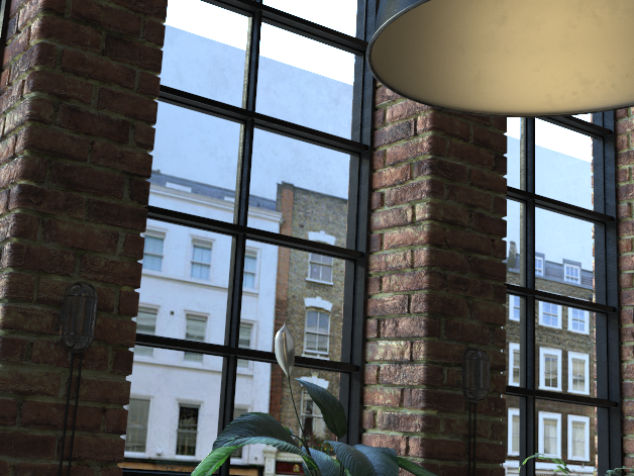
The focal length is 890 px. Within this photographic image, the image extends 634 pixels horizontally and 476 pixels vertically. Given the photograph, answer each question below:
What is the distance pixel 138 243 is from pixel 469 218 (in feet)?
3.65

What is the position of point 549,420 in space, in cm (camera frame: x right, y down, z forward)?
(78, 63, 327)

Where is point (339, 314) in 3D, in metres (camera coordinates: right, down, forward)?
(0.06, 0.23, 2.74)

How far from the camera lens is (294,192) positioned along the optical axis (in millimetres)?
2687

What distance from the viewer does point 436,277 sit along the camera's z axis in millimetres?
2594

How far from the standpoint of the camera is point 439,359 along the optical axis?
2.56 metres

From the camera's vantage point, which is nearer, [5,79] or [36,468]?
[36,468]

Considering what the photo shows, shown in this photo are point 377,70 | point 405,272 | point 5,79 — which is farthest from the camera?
point 405,272

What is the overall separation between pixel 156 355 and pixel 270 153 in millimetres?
707

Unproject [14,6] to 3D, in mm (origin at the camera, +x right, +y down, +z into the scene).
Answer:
(-741, -572, 2098)

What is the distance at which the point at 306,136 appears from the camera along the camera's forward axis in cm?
274

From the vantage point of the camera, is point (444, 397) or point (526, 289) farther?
point (526, 289)

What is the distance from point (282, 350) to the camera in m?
2.30

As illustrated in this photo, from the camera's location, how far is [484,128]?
9.20 feet

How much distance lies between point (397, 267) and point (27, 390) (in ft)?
4.05

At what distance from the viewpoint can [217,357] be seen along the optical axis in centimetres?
244

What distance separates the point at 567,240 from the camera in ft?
11.4

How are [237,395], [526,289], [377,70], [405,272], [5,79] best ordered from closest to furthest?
[377,70]
[5,79]
[237,395]
[405,272]
[526,289]

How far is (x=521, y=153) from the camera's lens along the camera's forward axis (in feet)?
11.1

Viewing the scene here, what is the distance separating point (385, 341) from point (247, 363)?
42 centimetres

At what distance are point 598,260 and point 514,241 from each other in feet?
1.50

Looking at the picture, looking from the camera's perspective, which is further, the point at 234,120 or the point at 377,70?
the point at 234,120

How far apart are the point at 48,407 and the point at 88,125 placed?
630 millimetres
